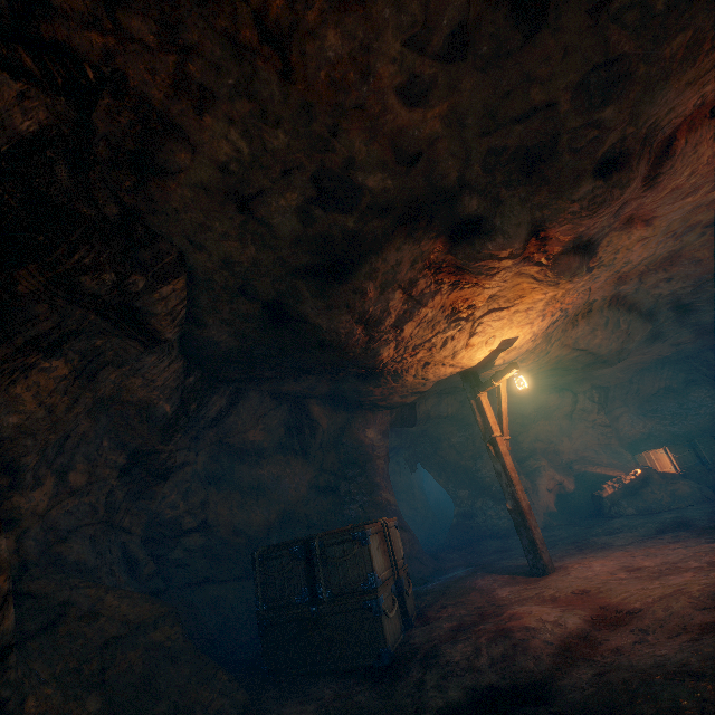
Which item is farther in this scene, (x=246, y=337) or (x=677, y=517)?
(x=677, y=517)

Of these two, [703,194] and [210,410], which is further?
[210,410]

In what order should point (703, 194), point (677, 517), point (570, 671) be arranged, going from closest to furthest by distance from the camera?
point (570, 671) < point (703, 194) < point (677, 517)

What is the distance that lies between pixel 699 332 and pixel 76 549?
57.0 ft

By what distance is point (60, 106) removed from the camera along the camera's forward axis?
2.69 meters

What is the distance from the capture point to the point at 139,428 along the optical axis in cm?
613

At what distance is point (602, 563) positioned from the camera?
6922 mm

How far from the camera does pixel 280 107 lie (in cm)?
318

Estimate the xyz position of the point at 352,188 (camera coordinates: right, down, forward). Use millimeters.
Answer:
(-57, -1934, 4086)

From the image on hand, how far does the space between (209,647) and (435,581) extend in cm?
556

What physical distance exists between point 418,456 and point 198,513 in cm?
1132

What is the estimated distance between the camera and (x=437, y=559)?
11.2 metres

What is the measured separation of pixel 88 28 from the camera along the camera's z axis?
2.44m

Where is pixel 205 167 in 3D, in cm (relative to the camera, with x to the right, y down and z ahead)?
(-147, -184, 345)

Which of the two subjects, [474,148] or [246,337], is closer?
[474,148]

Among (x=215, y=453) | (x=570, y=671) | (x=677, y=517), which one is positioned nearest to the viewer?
(x=570, y=671)

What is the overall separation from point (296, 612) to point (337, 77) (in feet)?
22.2

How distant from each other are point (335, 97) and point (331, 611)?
6.45 m

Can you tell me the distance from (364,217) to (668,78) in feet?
10.5

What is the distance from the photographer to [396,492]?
69.9 feet

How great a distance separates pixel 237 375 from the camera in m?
7.63

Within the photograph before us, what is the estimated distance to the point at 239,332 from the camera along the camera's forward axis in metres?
6.12

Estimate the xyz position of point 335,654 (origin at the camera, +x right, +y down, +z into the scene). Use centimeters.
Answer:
(-31, 424, 511)
